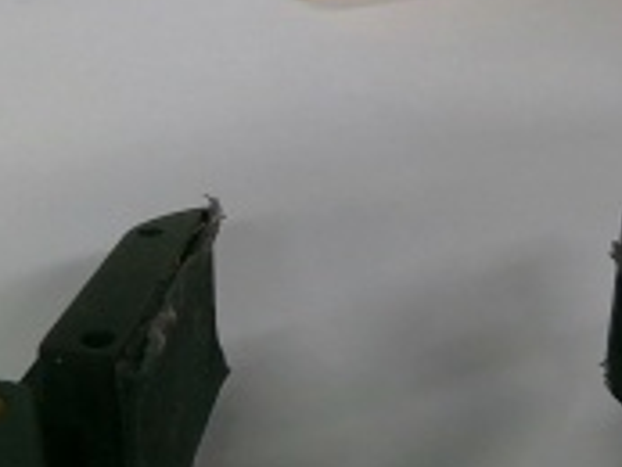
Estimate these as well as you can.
distance from camera to the point at 584,414:
13 centimeters.
camera depth of the point at 282,235:
13 centimeters.
depth of the point at 505,98:
15 centimeters.
depth reading for the point at 444,396:
13 centimeters.
the point at 149,66 vs the point at 620,450 closest:
The point at 620,450.
camera range to the point at 235,220:
14 centimeters.
distance between the point at 149,66 and the point at 620,450:
11 centimeters.
